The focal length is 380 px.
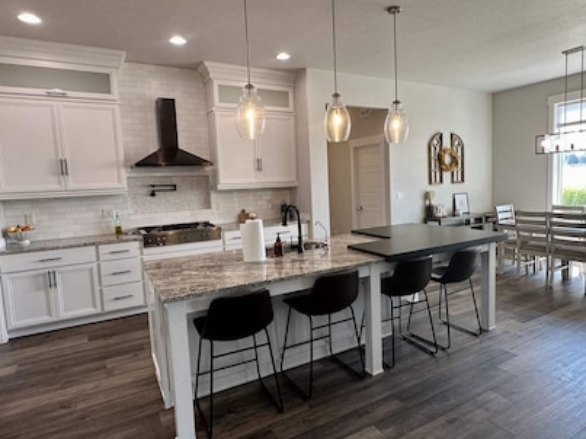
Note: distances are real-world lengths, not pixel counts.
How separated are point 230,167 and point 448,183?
12.2 ft

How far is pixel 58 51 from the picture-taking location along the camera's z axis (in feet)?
13.3

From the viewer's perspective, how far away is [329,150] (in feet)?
23.4

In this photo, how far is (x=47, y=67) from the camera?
4063mm

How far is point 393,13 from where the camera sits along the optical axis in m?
3.29

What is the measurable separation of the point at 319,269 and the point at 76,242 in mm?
2894

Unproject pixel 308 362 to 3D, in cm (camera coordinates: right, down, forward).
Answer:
(14, 110, 299)

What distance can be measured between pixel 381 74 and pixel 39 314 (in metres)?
4.91

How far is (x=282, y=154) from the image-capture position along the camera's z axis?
5.16 meters

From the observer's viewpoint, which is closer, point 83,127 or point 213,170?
point 83,127

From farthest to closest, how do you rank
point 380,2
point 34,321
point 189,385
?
point 34,321 > point 380,2 > point 189,385

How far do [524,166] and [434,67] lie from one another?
8.86ft

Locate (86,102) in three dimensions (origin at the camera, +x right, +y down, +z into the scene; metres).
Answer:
(-2.15, -1.24, 4.22)

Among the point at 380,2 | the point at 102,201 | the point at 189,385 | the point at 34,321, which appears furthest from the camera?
the point at 102,201

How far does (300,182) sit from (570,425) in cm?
387

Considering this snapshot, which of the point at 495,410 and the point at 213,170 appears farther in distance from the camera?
the point at 213,170

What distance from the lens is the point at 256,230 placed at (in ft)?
8.58

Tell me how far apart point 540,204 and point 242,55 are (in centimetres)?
524

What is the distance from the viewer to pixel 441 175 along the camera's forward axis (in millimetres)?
6239

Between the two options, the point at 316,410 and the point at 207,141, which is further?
the point at 207,141

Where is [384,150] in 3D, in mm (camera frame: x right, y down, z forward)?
(1442, -1073, 5817)

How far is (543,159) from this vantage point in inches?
234

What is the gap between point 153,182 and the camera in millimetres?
4876
